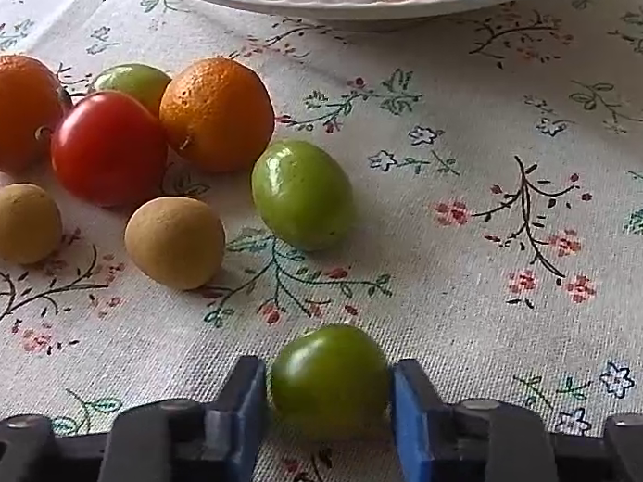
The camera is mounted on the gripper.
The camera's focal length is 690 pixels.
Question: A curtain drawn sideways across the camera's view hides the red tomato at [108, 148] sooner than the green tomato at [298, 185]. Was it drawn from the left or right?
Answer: Left

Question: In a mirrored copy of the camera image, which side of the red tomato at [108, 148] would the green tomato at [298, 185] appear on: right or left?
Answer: Left

